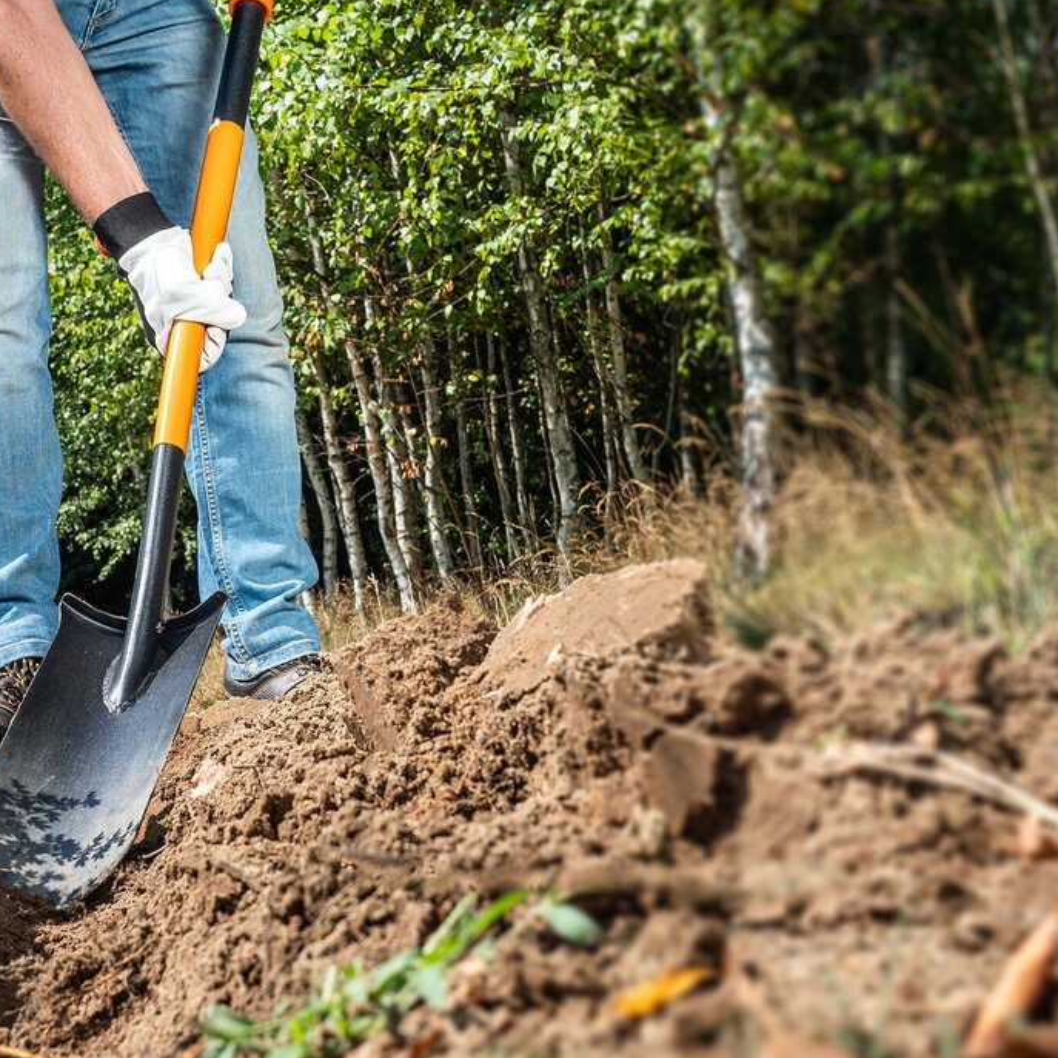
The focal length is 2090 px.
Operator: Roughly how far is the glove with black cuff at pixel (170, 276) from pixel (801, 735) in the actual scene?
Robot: ~94 cm
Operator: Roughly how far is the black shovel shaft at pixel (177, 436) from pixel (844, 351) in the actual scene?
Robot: ~80 cm
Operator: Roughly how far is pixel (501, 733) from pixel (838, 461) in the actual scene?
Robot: ~41 cm
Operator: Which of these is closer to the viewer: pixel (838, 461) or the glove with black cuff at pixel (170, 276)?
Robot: Pixel (838, 461)
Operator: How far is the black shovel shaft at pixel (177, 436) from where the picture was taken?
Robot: ~207 cm
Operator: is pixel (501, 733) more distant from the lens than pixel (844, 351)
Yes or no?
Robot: Yes
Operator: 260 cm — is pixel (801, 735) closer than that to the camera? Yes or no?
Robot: Yes
